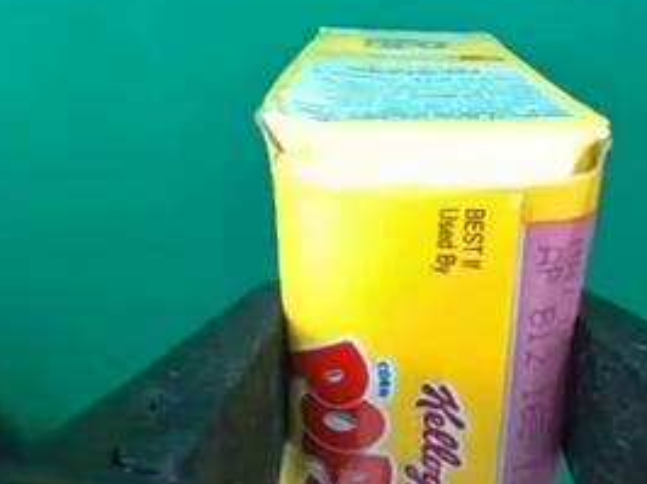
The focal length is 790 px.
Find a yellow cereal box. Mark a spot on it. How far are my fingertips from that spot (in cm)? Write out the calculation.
Where the fingertips would meet: pixel (420, 315), depth ≈ 11.0 cm
Yellow cereal box: pixel (434, 147), depth ≈ 8.2 cm
Forward = object depth - fingertip depth = 8.2 - 11.0 = -2.8 cm
Right of the fingertips ≈ -0.1 cm
Down from the fingertips ≈ -2.2 cm
Distance = √(forward² + right² + down²) = √((-2.8)² + (-0.1)² + (-2.2)²) = 3.6 cm
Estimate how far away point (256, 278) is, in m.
0.233
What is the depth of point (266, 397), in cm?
8.7
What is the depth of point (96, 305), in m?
0.237
